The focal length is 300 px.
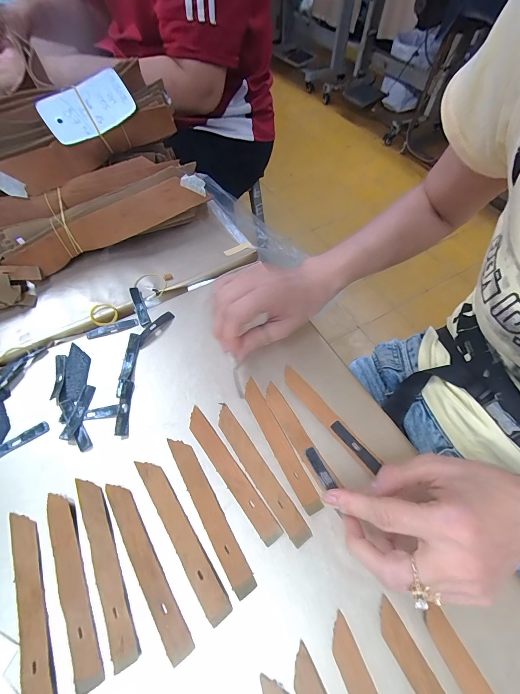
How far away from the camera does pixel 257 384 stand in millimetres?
295

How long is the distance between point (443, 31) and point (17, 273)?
2.08 meters

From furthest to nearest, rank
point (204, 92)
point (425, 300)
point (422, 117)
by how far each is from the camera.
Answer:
point (422, 117)
point (425, 300)
point (204, 92)

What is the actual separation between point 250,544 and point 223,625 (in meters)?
0.05

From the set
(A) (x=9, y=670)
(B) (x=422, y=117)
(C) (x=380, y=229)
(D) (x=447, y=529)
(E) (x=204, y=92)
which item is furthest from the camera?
(B) (x=422, y=117)

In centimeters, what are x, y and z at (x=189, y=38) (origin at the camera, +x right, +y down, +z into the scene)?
(-12.0, -52.5, 50.9)

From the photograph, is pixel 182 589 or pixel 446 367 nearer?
pixel 182 589

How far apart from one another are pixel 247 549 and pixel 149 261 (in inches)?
12.99

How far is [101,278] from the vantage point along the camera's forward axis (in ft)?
1.18

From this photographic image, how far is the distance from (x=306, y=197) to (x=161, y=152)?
1471 millimetres

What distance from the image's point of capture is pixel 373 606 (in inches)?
8.28

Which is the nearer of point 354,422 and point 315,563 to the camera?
point 315,563

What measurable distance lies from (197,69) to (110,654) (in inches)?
31.00

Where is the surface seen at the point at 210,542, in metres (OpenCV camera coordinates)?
(-0.037, 0.148, 0.227)

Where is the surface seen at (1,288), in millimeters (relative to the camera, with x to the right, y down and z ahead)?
(-277, -62, 320)

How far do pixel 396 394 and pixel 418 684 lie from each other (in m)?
0.23

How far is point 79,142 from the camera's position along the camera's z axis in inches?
14.27

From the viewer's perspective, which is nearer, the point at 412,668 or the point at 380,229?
the point at 412,668

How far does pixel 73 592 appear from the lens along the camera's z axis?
209 millimetres

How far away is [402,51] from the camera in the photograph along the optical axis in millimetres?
2002

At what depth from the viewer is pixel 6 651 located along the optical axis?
0.19m

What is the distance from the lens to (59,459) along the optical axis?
0.26m

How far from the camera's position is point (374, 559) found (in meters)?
0.18
